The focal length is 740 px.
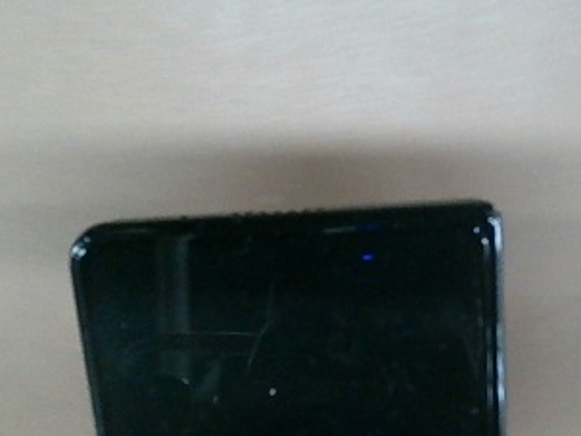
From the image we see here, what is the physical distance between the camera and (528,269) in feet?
0.630

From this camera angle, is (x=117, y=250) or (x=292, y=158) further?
(x=292, y=158)

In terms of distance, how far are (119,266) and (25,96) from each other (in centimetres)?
9.0

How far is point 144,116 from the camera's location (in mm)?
197

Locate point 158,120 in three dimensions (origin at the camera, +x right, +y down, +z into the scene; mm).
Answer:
(-33, -24, 197)

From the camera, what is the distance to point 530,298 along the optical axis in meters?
0.193

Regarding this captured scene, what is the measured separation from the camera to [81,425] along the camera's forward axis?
8.26 inches

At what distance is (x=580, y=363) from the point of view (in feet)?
0.635

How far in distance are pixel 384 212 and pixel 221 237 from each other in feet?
0.087

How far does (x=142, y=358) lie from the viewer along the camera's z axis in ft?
0.419

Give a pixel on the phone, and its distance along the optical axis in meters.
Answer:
(288, 411), 0.123 meters

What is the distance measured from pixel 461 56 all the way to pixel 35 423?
0.499 feet

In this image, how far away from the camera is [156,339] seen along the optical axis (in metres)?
0.127

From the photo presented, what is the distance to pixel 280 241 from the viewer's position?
0.395 ft

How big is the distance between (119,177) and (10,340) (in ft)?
0.181

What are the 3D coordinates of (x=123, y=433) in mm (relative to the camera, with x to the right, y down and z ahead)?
(-29, 38, 130)

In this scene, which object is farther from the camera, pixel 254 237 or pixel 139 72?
pixel 139 72

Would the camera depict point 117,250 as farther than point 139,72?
No
